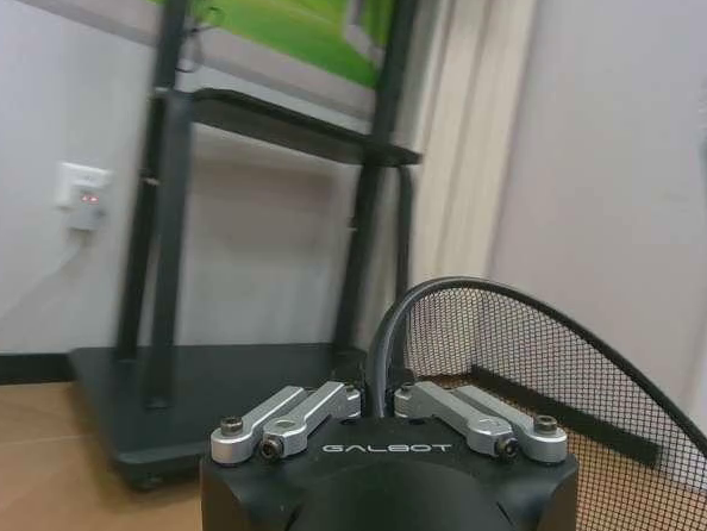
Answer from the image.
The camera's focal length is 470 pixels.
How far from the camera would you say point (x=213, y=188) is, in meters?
About 1.051 meters from the camera.
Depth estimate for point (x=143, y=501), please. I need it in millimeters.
That's 634 millimeters.
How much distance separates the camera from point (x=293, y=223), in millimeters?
Its depth is about 1186 millimeters.
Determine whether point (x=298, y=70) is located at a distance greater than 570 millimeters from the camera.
yes
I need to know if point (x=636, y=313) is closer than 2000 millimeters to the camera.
yes
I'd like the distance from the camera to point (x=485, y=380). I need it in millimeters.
1427 millimeters or so.
